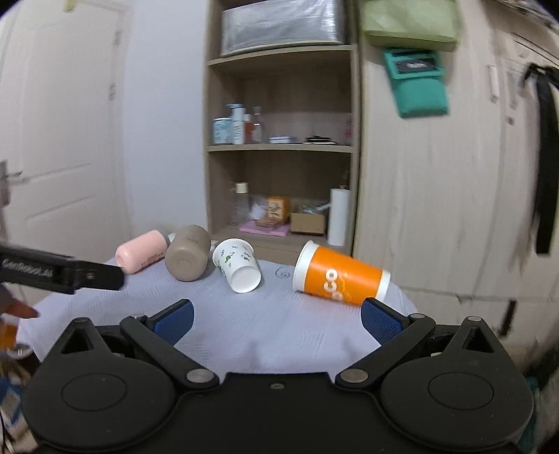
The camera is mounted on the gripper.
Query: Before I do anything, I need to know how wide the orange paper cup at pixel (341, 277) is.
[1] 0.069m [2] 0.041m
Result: 1
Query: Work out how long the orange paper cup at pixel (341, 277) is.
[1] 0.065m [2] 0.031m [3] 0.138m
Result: 3
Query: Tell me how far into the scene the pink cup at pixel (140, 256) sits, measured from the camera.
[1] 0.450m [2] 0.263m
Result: 1
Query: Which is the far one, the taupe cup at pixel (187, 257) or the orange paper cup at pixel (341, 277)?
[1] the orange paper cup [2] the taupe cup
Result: 2
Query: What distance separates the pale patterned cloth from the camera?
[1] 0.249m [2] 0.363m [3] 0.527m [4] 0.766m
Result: 2
